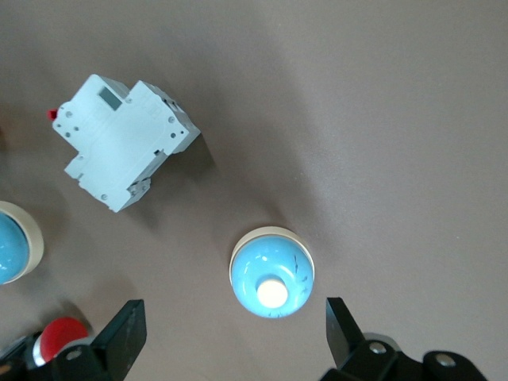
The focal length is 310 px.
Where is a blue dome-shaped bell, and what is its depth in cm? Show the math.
Position in the image: (271, 275)
Opposite edges: (230, 276), (313, 276)
Size in pixels = 313 - 230 = 83 px
Real size ≈ 5.8 cm
Depth = focal length × real size / size in pixels = 310 × 5.8 / 83 = 21.7 cm
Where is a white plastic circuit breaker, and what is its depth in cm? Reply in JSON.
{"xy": [124, 141], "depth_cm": 18.9}
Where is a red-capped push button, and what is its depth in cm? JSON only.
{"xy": [59, 337], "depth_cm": 22.6}
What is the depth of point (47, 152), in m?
0.228
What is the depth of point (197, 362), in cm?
25.8
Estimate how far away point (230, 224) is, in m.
0.234
